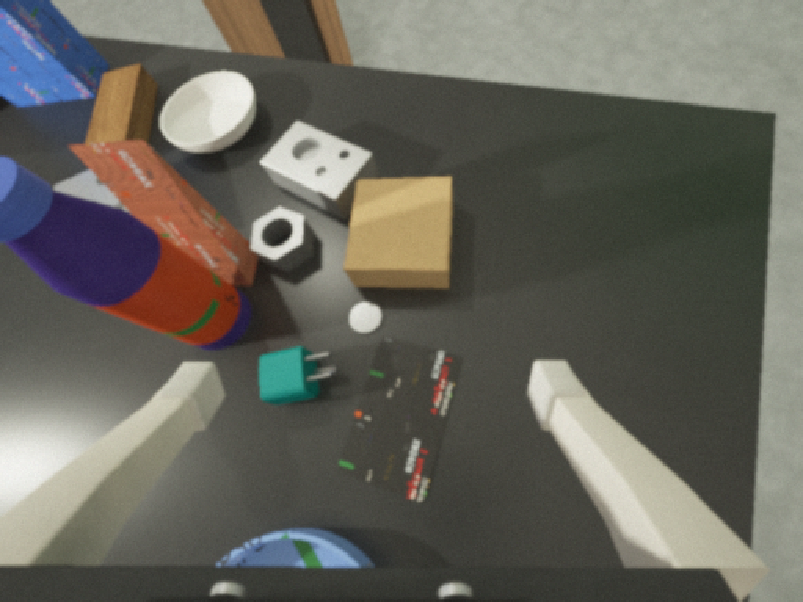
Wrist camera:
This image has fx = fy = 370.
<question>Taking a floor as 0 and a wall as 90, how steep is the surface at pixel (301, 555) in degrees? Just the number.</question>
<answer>0</answer>
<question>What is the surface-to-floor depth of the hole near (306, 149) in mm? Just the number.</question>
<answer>8</answer>
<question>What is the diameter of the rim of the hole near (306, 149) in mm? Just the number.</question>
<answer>23</answer>
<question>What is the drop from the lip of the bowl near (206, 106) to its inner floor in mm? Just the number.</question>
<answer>19</answer>
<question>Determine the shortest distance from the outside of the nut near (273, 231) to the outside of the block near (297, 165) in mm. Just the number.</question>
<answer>20</answer>
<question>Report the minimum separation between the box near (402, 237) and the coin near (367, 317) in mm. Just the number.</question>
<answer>12</answer>
